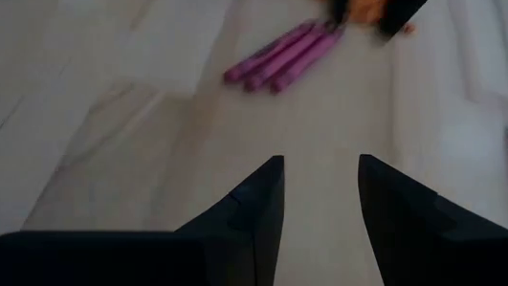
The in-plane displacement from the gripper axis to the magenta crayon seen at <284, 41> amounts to 1.5 centimetres to the left and 2.7 centimetres up.
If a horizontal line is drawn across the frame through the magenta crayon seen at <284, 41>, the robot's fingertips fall below it.
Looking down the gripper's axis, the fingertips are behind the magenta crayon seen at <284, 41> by 12.6 centimetres.
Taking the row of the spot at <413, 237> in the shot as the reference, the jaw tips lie above it.
